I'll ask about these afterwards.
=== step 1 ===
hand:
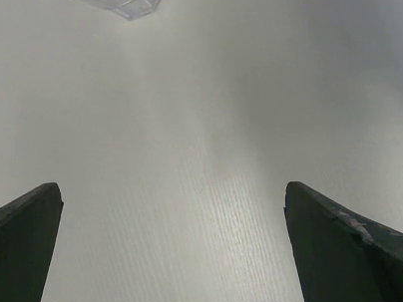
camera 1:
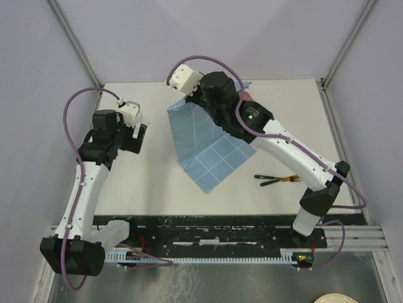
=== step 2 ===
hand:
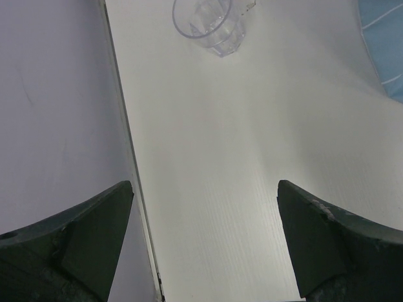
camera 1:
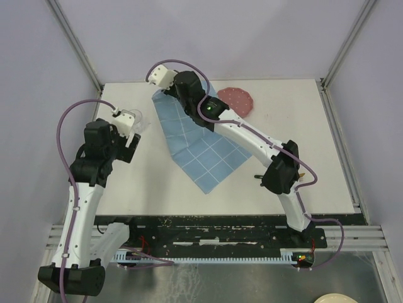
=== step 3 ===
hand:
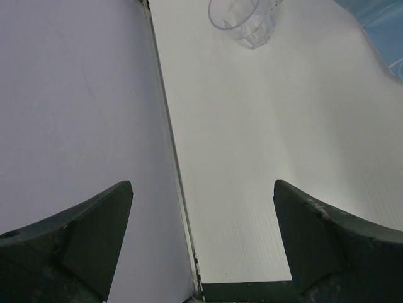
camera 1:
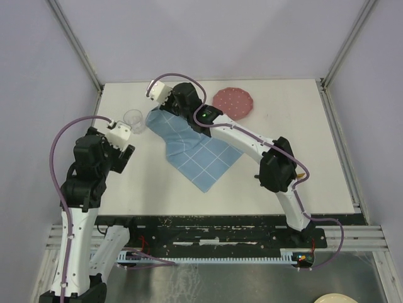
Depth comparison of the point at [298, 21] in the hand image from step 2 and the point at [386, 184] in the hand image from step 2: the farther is the point at [298, 21] in the hand image from step 2.
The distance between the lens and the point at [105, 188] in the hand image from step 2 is 453 millimetres.
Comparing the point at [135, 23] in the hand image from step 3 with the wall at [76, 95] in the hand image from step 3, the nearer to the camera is the wall at [76, 95] in the hand image from step 3.
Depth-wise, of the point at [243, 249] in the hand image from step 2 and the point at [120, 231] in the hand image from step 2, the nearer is the point at [120, 231] in the hand image from step 2.
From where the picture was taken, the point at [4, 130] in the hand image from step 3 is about 311 millimetres away.
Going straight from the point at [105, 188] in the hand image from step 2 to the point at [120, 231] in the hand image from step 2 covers 352 millimetres.
